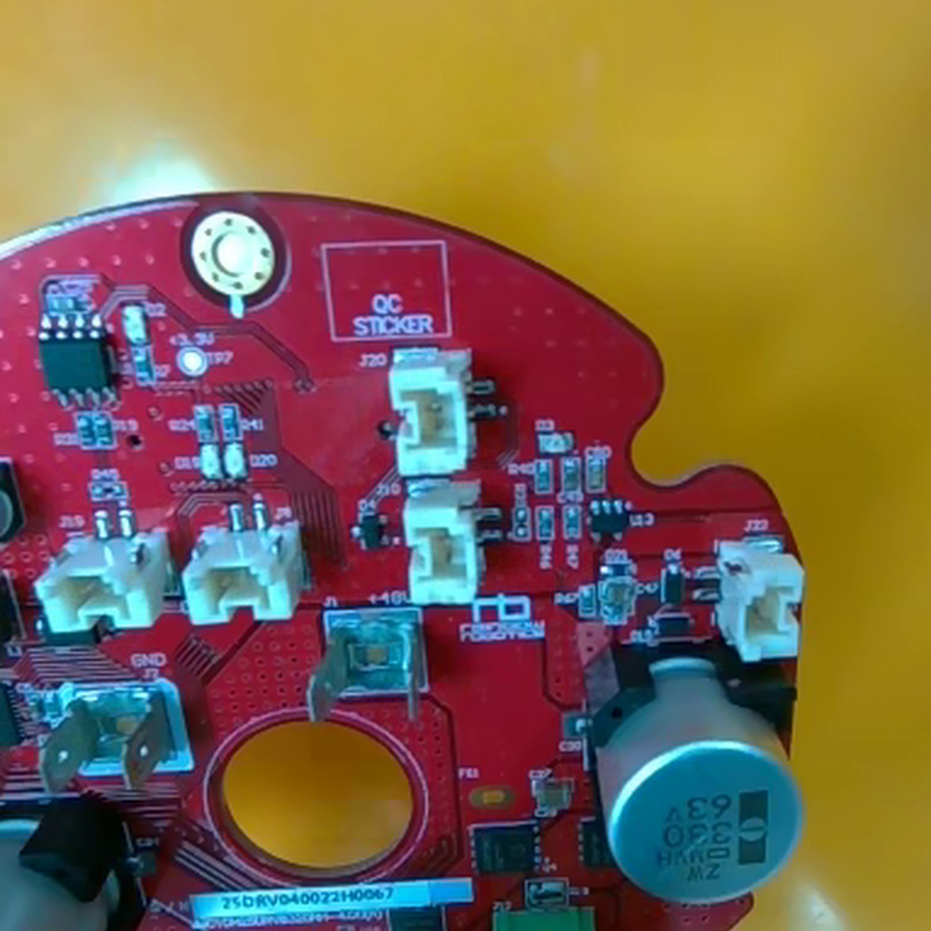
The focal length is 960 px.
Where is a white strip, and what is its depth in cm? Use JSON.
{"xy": [280, 905], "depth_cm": 10.3}
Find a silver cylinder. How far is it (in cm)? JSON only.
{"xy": [693, 754], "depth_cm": 8.2}
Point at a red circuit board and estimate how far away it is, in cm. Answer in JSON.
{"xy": [309, 375], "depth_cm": 8.2}
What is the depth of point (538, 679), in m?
0.095
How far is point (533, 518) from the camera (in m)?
0.089
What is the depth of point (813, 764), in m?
0.126
